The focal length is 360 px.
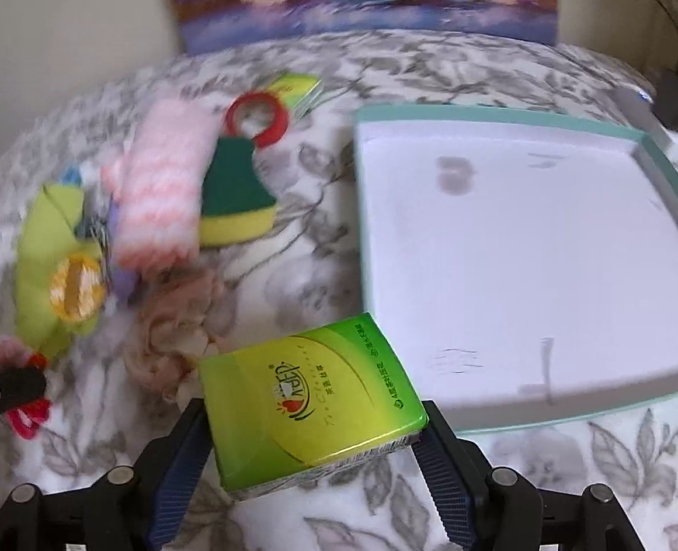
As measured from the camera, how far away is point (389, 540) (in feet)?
0.431

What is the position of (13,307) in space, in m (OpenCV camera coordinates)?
(-0.312, 0.022, 0.239)

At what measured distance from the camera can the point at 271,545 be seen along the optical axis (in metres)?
0.133

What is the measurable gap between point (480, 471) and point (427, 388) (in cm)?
9.7

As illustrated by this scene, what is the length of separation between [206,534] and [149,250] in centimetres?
14.6

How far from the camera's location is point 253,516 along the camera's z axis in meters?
0.142

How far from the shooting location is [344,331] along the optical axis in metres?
0.116

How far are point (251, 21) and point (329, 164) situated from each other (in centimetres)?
37.5

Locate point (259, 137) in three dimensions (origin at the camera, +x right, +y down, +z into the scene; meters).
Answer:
(-0.065, -0.119, 0.286)

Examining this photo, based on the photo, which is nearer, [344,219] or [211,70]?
[344,219]

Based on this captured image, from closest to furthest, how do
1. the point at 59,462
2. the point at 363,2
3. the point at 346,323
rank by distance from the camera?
the point at 346,323, the point at 59,462, the point at 363,2

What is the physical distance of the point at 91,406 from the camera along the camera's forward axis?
18.1 cm

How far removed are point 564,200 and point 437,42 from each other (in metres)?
0.315

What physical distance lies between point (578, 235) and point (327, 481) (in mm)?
224

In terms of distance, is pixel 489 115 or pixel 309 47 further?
pixel 309 47

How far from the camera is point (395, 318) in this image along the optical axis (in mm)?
194

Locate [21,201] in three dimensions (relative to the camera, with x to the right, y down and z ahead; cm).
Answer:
(-43.3, -11.7, 34.6)

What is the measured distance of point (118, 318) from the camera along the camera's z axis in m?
0.216

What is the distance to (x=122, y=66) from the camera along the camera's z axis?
0.528 metres

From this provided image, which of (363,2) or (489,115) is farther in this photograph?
(363,2)

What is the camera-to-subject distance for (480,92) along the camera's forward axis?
32.0cm

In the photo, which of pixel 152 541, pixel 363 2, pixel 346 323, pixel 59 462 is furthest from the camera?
pixel 363 2

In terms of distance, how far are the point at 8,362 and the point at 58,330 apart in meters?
0.110
